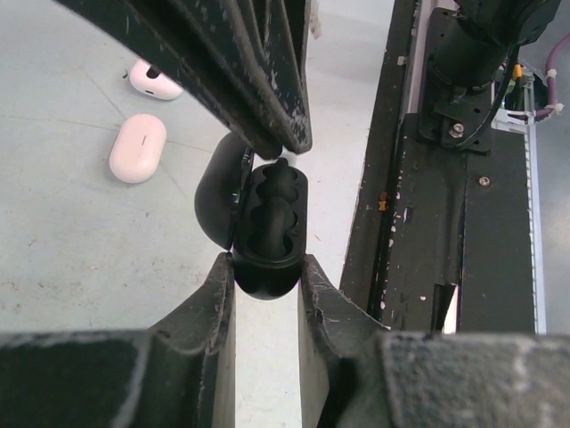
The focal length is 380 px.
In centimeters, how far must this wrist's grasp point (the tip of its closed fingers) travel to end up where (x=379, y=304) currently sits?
17.5

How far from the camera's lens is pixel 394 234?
32.4cm

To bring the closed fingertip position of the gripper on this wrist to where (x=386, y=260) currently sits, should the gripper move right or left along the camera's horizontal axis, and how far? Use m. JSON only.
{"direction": "right", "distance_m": 0.088}

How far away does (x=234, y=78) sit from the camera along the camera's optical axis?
105mm

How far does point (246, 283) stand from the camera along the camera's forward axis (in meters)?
0.11

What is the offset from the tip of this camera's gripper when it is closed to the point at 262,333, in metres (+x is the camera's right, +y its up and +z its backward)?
(-0.012, -0.070, -0.132)

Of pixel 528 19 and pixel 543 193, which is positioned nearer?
pixel 528 19

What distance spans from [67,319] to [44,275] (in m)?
0.04

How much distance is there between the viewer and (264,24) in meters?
0.10

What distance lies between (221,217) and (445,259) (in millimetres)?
254

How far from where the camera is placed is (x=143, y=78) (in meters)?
0.36

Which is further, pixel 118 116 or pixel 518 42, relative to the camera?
pixel 118 116

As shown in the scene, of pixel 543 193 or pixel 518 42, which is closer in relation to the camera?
pixel 518 42

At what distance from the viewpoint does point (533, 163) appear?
1.200ft

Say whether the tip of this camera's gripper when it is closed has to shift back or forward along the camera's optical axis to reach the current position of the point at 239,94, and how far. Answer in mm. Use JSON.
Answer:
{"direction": "back", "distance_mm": 37}

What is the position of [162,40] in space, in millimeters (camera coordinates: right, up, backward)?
(-32, 45, -98)

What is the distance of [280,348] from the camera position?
0.28m

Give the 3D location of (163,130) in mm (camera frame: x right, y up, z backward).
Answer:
(-107, 73, -335)

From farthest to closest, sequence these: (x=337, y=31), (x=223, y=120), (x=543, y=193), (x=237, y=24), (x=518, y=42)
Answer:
(x=337, y=31) > (x=543, y=193) > (x=518, y=42) > (x=223, y=120) > (x=237, y=24)

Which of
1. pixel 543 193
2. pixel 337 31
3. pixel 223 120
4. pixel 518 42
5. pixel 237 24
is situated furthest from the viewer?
pixel 337 31

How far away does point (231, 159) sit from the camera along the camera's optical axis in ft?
0.43

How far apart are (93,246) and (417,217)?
0.27m

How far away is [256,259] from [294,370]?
0.18m

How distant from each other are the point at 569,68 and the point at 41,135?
1.832 feet

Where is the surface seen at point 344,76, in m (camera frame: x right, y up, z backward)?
(0.062, 0.146, -0.405)

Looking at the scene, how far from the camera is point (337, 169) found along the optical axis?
13.84 inches

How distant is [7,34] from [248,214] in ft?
1.42
